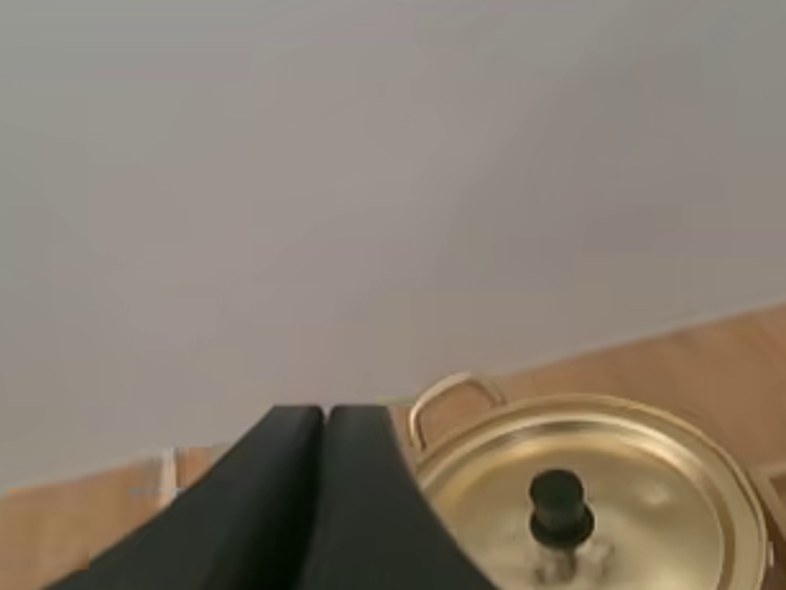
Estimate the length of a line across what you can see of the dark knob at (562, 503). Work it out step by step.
Real size ~ 3.3 cm
Edge pixels: (562, 471), (562, 547)
Apparent size = 547 - 471 = 76 px
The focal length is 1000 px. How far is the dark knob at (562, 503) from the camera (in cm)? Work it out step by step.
Distance = focal length * real size / apparent size = 1000 * 3.3 / 76 = 43.4 cm
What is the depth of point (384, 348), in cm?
62.0
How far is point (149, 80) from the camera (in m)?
0.511
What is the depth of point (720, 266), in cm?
62.9
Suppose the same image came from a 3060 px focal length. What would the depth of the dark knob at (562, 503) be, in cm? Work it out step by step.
Distance = focal length * real size / apparent size = 3060 * 3.3 / 76 = 132.9 cm
